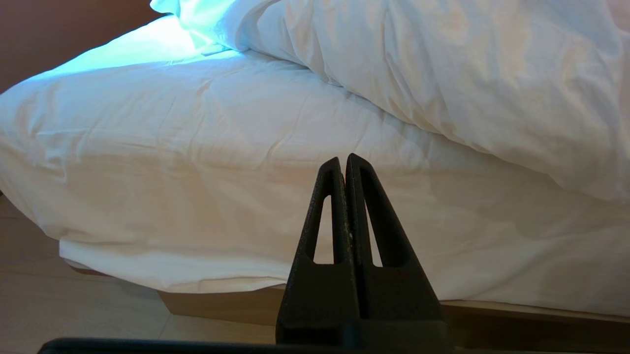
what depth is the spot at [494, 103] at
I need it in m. 0.27 metres.
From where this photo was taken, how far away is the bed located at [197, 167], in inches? 16 inches.
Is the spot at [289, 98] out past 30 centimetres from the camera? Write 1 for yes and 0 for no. 1
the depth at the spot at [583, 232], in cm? 38 centimetres.
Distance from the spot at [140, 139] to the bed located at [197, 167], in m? 0.09 metres.
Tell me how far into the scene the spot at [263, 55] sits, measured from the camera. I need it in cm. 55 centimetres.
